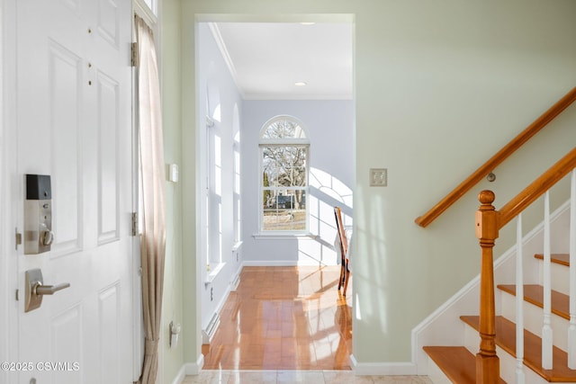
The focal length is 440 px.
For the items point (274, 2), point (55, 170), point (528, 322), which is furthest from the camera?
point (274, 2)

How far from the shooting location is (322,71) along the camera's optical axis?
5711 millimetres

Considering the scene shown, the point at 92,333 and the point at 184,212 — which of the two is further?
the point at 184,212

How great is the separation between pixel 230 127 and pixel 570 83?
387cm

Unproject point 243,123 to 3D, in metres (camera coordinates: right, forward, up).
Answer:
(-0.73, 7.15, 1.12)

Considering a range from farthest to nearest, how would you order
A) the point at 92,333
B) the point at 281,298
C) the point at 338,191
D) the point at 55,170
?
the point at 338,191 > the point at 281,298 > the point at 92,333 > the point at 55,170

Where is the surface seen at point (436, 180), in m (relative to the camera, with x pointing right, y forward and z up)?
(0.97, 2.87, 0.08)

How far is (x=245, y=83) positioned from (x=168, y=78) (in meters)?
3.81

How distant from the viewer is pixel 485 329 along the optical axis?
1898mm

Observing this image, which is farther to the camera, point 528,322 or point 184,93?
point 184,93

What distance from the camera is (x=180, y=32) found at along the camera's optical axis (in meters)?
2.83

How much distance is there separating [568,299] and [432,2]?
1.96 meters

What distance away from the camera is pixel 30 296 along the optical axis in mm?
1240

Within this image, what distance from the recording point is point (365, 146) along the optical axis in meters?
2.86

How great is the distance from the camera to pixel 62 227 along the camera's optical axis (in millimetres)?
1437

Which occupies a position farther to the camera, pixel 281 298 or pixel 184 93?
pixel 281 298

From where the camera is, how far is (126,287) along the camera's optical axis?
196 cm

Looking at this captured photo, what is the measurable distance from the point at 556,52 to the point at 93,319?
3.09 meters

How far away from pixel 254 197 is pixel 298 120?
147 centimetres

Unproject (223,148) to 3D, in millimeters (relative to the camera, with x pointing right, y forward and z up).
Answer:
(-750, 5086, 503)

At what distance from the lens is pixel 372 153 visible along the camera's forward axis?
9.39 feet

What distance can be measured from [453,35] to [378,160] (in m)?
0.95

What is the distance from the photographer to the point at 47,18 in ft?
4.43
